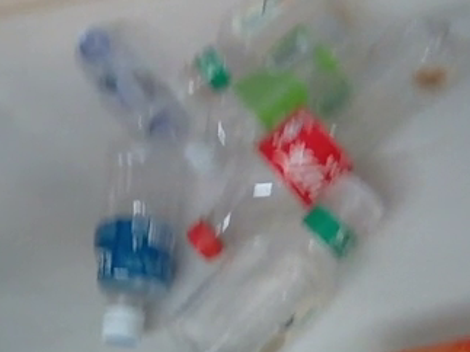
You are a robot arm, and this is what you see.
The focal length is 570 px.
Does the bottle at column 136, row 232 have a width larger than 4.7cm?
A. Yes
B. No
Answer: A.
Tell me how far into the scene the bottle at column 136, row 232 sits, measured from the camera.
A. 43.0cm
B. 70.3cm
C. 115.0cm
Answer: A.
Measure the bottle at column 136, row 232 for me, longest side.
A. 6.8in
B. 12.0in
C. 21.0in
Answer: A.
